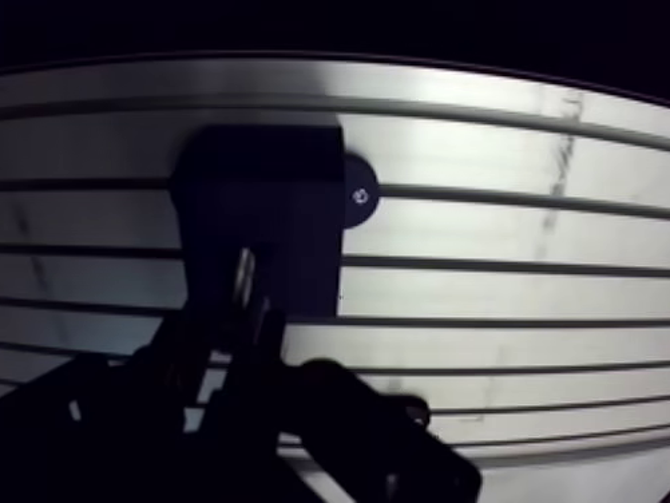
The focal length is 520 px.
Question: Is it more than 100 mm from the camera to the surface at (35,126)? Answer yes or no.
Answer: Yes.

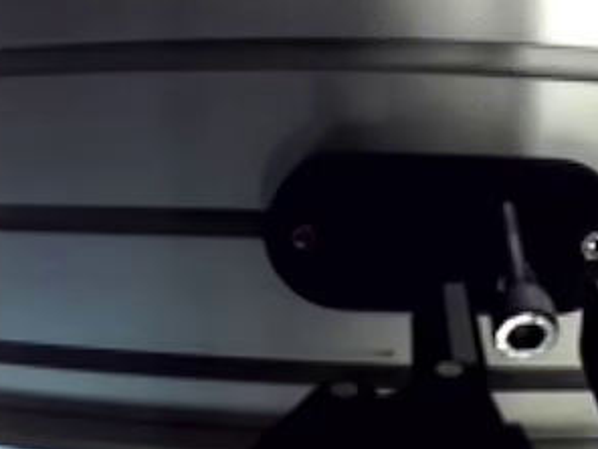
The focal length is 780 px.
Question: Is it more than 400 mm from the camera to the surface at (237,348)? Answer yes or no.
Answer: No.

